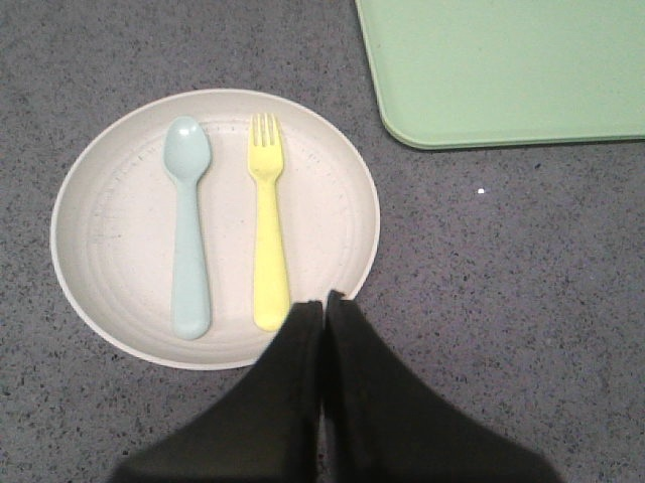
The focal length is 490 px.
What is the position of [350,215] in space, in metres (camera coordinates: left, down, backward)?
(-0.018, -0.002, -0.339)

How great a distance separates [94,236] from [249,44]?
20.6 centimetres

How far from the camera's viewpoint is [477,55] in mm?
427

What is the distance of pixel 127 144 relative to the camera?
34.5cm

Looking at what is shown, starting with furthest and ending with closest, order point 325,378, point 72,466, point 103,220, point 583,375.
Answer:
point 103,220
point 583,375
point 72,466
point 325,378

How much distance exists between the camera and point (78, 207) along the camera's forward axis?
316 millimetres

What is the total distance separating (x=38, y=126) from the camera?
0.361 meters

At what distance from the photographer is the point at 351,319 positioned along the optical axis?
0.109 metres

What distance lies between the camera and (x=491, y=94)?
406mm

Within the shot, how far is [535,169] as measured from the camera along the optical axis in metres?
0.375

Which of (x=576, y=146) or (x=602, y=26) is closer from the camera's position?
(x=576, y=146)

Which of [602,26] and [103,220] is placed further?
[602,26]

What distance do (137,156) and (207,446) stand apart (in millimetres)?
319

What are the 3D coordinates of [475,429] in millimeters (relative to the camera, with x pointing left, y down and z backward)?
(-21, 28, -67)

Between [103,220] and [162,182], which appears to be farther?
[162,182]

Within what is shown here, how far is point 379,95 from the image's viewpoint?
38.3 cm

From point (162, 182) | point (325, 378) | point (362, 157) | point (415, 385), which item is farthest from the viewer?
point (362, 157)

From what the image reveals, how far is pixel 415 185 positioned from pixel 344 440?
298 millimetres

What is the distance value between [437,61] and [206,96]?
0.198m

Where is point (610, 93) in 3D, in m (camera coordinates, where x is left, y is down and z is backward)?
(-0.237, -0.104, -0.412)

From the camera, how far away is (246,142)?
0.369 meters

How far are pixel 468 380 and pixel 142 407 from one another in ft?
0.614

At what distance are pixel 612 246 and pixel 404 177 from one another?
0.149m
